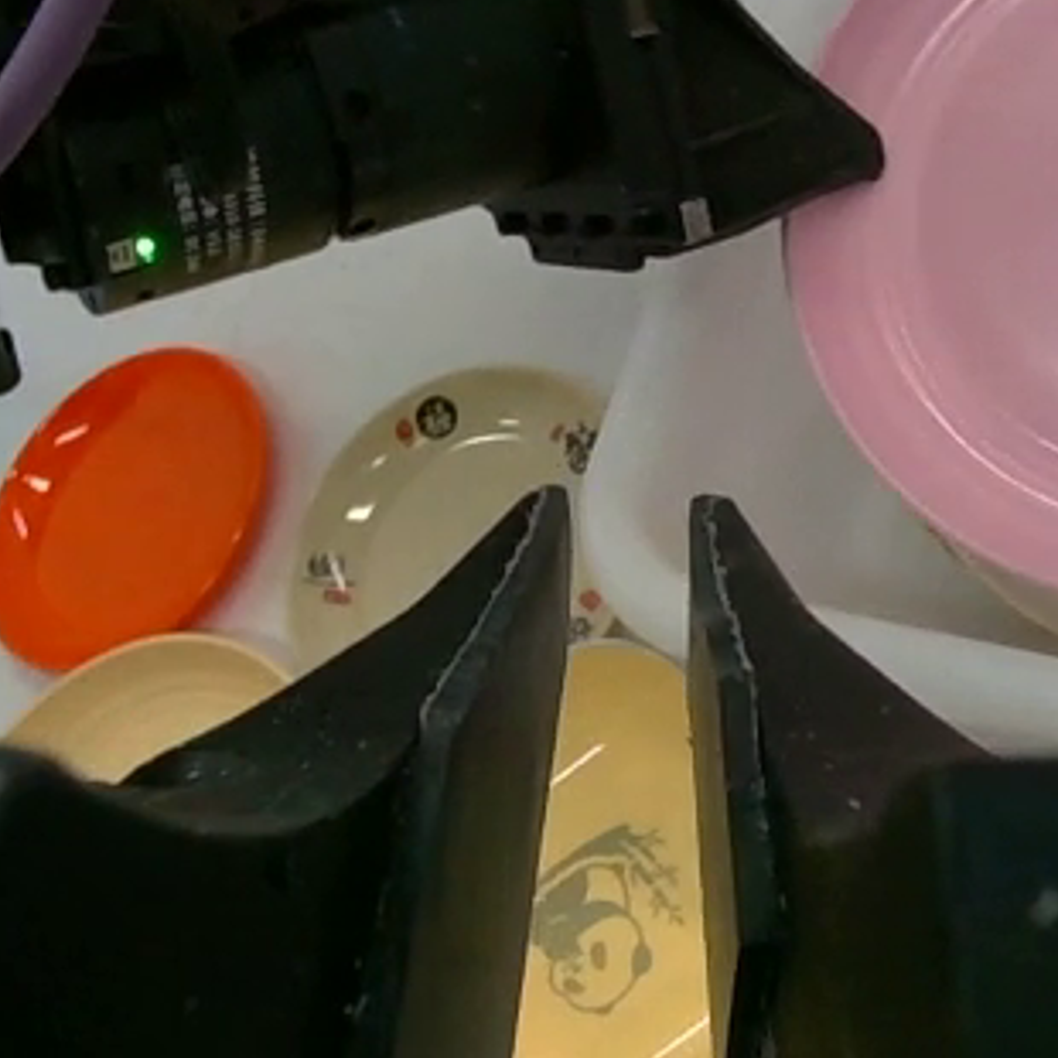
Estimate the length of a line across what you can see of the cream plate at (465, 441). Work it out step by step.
Physical size ≈ 13.5 cm
Edge pixels: (299, 570), (581, 390)
Size in pixels = √((581 − 299)² + (570 − 390)²) = 335 px
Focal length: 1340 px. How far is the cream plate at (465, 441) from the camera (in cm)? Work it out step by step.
Depth = focal length × physical size / size in pixels = 1340 × 13.5 / 335 = 54.0 cm
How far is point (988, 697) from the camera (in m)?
0.297
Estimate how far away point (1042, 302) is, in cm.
34.1
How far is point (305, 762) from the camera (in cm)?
7.5
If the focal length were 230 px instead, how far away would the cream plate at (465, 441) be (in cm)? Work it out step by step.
Depth = focal length × physical size / size in pixels = 230 × 13.5 / 335 = 9.3 cm
